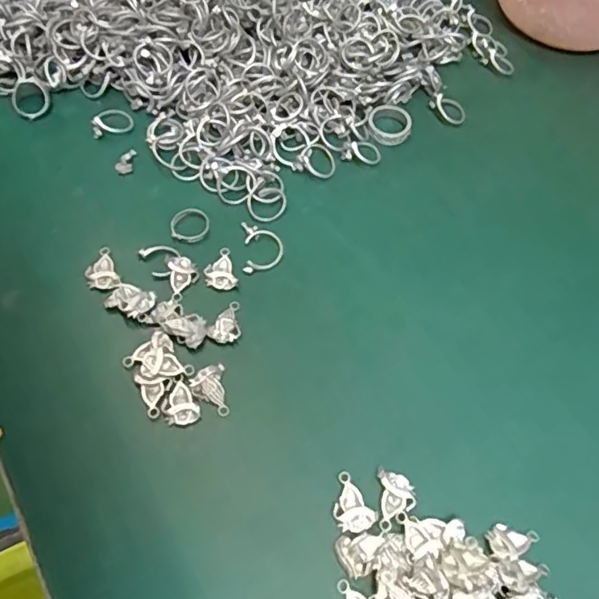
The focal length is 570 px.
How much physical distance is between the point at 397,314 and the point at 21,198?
213 millimetres

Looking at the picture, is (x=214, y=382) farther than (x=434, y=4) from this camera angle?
No

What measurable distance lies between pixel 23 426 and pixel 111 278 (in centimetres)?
7.7

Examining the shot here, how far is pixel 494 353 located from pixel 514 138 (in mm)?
151

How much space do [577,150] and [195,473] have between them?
0.976ft

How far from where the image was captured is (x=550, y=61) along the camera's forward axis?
1.303ft

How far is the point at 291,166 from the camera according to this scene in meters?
0.326

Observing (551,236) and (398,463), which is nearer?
(398,463)

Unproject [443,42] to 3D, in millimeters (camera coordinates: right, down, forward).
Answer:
(100, -180, 380)

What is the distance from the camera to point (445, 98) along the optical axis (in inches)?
14.15

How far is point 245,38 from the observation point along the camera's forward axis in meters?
0.339

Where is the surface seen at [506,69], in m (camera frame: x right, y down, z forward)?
(0.145, -0.161, 0.383)

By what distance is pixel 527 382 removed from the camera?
0.285 meters

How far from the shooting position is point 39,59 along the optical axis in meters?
0.340

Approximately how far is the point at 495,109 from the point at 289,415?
0.245m

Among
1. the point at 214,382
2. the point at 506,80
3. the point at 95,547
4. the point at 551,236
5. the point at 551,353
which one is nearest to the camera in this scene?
the point at 95,547

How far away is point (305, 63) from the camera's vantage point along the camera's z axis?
1.121 ft

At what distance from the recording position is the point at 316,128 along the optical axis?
1.102 feet

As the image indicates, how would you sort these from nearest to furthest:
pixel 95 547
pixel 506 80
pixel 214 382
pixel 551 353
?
pixel 95 547 → pixel 214 382 → pixel 551 353 → pixel 506 80

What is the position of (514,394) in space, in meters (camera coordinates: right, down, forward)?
(0.105, 0.046, 0.281)

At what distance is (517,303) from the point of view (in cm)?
30.5

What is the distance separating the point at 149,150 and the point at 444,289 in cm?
18.3

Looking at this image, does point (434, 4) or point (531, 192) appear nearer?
point (531, 192)
